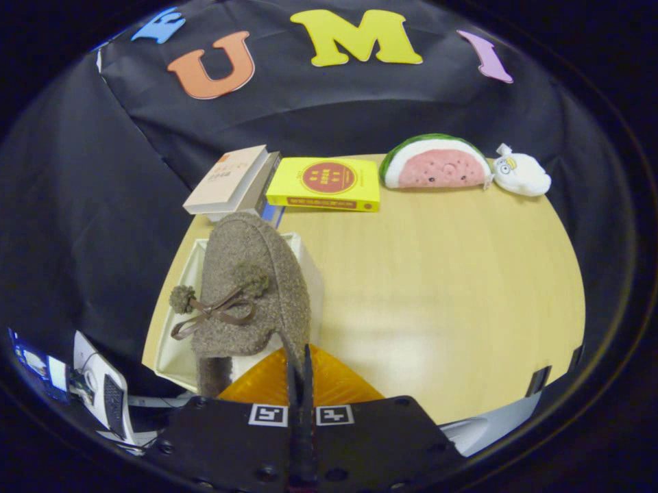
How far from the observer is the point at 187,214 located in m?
0.909

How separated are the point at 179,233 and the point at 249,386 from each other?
1056mm

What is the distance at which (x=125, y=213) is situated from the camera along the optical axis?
604 millimetres

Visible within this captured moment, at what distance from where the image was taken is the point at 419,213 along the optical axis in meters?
0.490

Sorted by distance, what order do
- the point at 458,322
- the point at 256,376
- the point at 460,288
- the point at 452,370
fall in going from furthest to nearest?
the point at 460,288
the point at 458,322
the point at 452,370
the point at 256,376

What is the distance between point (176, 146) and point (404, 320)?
108.4 cm

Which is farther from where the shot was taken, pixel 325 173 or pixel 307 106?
pixel 307 106

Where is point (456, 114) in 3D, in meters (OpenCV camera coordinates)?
(0.477, -0.541, 0.539)

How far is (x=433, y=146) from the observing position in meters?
0.436

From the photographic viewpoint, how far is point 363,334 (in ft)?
1.119

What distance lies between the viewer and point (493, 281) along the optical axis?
0.348 m

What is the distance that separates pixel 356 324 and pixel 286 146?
0.738 metres

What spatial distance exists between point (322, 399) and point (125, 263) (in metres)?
1.001

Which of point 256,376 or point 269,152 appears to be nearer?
point 256,376

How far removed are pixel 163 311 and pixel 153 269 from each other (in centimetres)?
50.3

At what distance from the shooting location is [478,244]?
40.8 centimetres

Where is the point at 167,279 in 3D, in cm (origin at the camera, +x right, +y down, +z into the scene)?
(-44.5, 10.3, 48.8)

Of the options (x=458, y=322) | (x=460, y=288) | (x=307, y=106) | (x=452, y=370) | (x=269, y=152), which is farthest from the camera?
(x=269, y=152)

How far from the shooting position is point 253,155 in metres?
0.578

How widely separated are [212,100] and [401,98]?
67.2cm

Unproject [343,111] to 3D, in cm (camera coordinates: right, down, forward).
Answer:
(6.2, -52.5, 61.7)

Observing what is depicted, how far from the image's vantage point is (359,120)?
642 millimetres

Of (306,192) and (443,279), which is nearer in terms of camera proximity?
(443,279)
